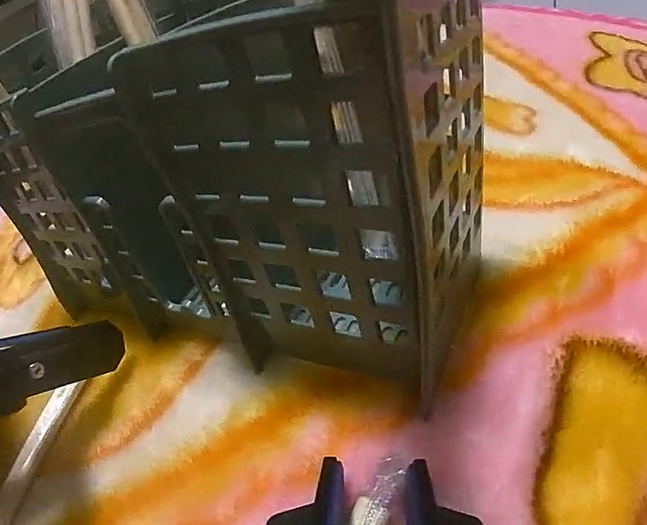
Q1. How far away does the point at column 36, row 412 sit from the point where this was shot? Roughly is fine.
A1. 17 cm

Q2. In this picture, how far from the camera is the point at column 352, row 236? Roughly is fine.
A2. 10 cm

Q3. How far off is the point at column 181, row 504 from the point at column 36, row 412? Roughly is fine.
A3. 9 cm

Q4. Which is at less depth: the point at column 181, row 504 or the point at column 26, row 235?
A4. the point at column 181, row 504

